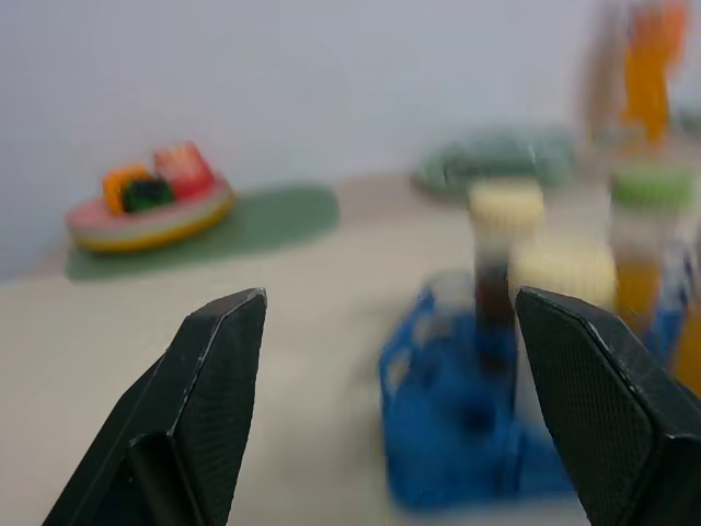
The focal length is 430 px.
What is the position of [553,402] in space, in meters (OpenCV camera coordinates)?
(0.040, 0.027, 0.084)

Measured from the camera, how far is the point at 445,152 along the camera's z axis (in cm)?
59.9

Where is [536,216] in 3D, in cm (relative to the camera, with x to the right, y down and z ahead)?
(8.0, -2.1, 18.7)

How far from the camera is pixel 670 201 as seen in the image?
0.592 feet

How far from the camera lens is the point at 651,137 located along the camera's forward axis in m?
0.584

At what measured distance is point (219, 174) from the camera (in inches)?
24.46

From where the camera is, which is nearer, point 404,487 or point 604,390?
point 604,390

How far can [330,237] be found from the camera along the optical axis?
46.6cm

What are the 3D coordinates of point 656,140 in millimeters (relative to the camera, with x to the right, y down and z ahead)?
(420, -169, 587)

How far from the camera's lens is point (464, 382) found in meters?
0.206

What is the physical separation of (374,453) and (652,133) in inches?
23.77

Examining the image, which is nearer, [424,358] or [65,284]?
[424,358]

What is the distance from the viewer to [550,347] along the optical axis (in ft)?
0.282

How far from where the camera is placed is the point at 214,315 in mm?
79

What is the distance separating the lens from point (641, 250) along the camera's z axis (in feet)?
0.633

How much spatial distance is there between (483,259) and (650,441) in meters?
0.151

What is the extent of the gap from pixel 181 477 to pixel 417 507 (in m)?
0.159

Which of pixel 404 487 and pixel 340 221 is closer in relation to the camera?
pixel 404 487

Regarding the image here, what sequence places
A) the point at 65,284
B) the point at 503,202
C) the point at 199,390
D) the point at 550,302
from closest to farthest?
the point at 199,390
the point at 550,302
the point at 503,202
the point at 65,284

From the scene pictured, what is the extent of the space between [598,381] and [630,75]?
2.109 feet

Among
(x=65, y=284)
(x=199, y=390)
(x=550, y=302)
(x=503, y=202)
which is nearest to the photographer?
(x=199, y=390)

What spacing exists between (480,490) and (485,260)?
0.102 m

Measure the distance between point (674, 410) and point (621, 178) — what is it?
0.159 m
